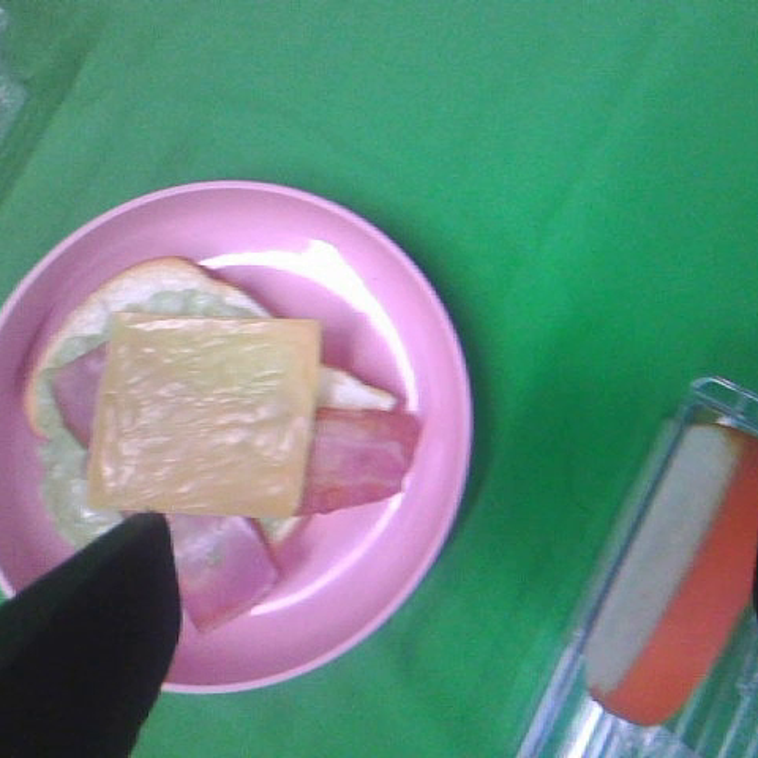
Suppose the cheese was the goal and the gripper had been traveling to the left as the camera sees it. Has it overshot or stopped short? Stopped short
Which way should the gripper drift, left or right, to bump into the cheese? Left
